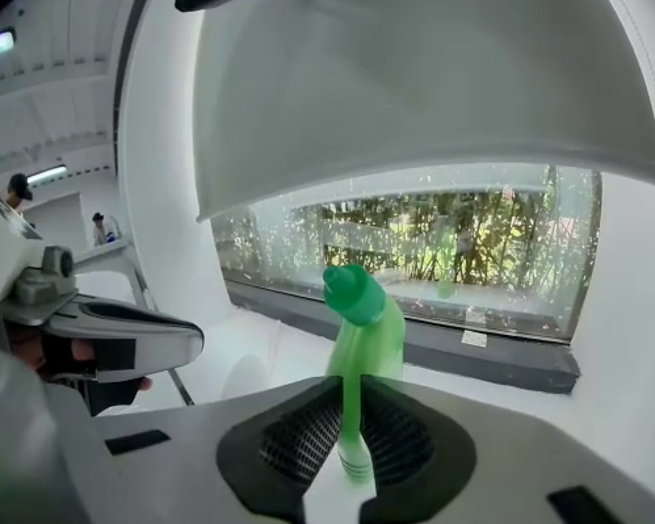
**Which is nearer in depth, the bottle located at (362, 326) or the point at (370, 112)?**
the bottle located at (362, 326)

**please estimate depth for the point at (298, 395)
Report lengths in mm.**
about 81 millimetres

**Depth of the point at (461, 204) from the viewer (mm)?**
about 317 millimetres

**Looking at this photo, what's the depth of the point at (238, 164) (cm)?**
about 31.5 centimetres

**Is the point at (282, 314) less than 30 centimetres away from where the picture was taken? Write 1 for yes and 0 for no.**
0

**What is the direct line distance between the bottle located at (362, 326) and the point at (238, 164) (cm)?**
about 33.8 centimetres

